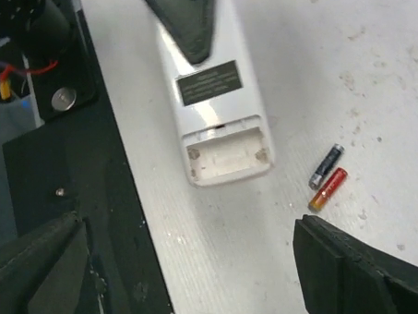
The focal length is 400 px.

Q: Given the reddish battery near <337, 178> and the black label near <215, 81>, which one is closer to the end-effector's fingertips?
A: black label
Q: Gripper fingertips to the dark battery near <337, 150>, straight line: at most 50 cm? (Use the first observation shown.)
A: yep
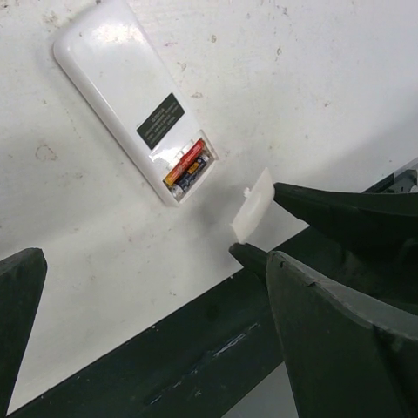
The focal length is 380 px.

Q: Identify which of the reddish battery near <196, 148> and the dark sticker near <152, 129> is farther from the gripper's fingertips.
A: reddish battery
